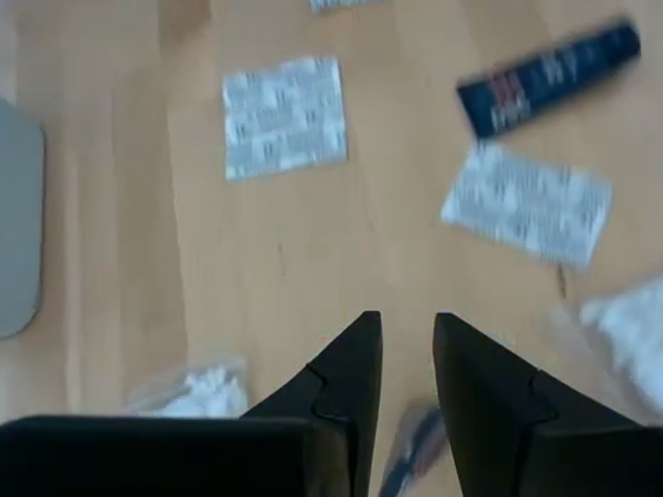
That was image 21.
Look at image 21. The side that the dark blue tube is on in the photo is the right.
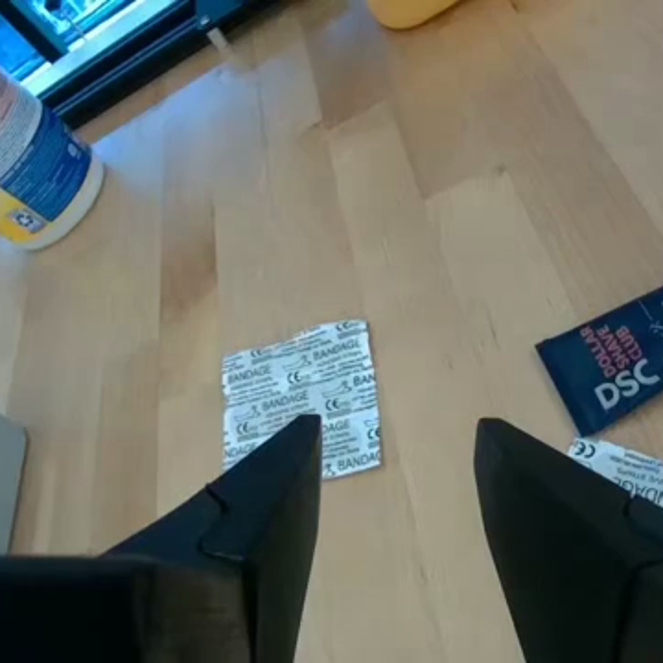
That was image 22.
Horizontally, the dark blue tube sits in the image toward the right.
